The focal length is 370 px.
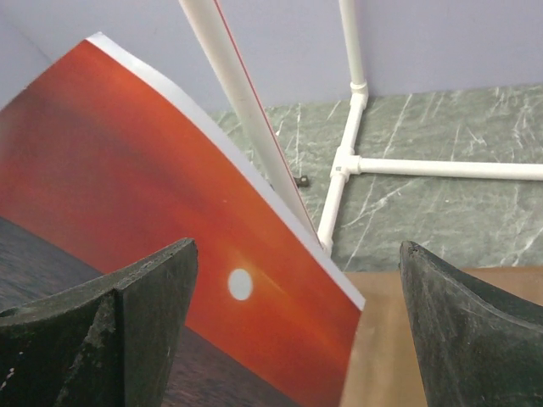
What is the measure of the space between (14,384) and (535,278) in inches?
21.67

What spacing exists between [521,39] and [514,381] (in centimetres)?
72.3

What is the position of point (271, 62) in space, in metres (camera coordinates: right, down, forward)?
(0.003, -0.293, 0.764)

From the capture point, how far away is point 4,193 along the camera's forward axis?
0.213m

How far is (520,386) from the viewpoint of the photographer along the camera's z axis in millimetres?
58

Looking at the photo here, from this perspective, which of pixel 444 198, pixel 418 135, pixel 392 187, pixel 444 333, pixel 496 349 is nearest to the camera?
pixel 496 349

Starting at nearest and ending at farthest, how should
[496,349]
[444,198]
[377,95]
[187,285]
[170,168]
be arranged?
1. [496,349]
2. [187,285]
3. [170,168]
4. [444,198]
5. [377,95]

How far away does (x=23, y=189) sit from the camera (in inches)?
8.57

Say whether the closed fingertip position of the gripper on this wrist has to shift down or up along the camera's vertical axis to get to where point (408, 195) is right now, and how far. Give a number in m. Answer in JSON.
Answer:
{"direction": "up", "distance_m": 0.031}

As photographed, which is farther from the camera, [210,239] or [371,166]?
[371,166]

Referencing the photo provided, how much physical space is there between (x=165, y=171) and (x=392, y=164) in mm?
455

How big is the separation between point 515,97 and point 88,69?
69.7 centimetres

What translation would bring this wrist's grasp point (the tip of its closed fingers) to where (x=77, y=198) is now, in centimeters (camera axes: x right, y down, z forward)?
(-12.4, -2.1, 8.1)

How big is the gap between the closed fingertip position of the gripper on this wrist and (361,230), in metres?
0.457

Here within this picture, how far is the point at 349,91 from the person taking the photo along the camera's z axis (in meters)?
0.775

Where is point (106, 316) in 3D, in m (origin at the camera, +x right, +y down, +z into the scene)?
(-0.038, 0.026, 0.089)

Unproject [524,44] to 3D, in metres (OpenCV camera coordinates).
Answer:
(0.440, -0.277, 0.589)

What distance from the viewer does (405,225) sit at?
22.11 inches

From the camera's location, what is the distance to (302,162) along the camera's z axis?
2.349 ft

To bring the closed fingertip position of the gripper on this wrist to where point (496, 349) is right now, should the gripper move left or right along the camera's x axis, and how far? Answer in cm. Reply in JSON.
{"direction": "right", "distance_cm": 3.2}

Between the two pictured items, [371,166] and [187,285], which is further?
[371,166]

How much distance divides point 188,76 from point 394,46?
1.491 feet

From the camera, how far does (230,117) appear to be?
2.892 feet

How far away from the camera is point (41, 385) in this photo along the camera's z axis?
7.1 cm

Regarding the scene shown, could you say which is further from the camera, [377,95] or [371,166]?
[377,95]

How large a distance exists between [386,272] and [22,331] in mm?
514

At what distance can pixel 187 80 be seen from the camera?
865 mm
